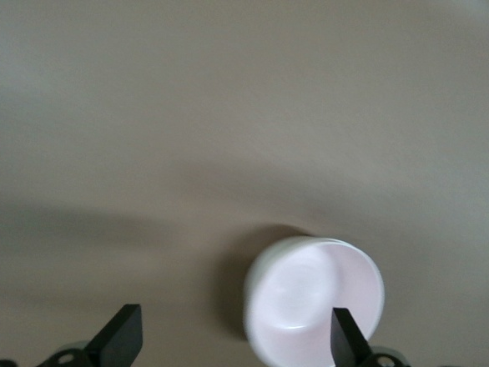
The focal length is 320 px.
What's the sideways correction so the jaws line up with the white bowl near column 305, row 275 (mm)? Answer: right 54
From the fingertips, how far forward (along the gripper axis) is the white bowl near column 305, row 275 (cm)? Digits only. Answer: 12.6
